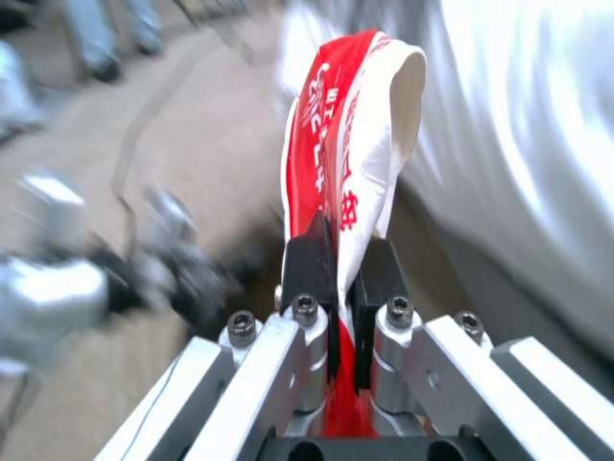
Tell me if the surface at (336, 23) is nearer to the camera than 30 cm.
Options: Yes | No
No
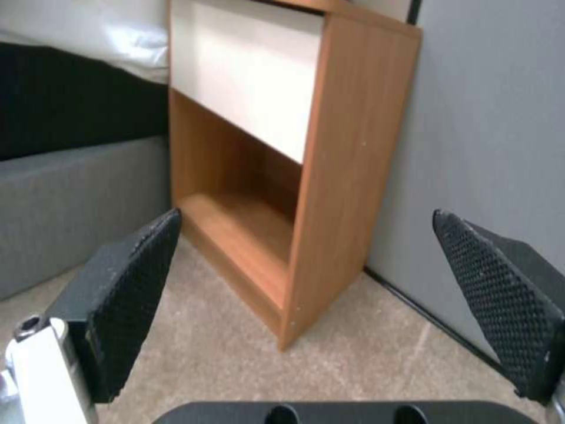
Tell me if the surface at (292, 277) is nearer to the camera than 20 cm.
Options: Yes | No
No
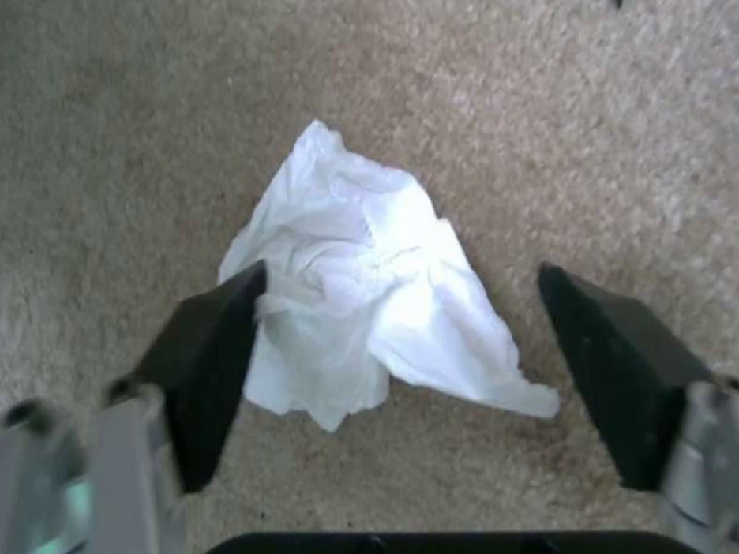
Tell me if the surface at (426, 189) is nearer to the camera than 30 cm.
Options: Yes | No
Yes
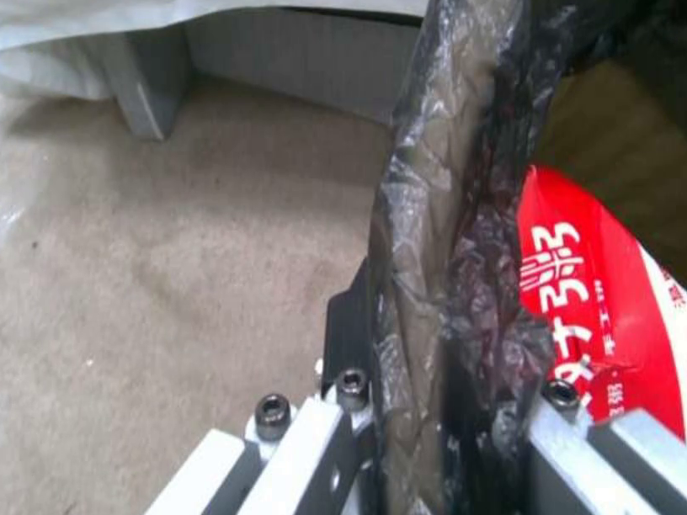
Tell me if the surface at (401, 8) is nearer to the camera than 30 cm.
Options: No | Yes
No
